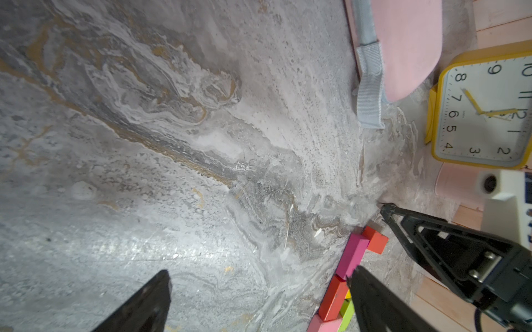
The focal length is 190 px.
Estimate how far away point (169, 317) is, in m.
0.150
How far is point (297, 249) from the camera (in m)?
0.212
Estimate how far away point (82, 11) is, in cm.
8.5
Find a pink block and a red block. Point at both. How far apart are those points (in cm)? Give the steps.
Pink block: at (357, 242), depth: about 25.7 cm
Red block: at (337, 289), depth: about 26.2 cm
Offset across the image: about 6.9 cm
Depth offset = 26.2 - 25.7 = 0.5 cm
Total distance = sqrt(offset across the image^2 + depth offset^2) = sqrt(6.9^2 + 0.5^2) = 6.9 cm
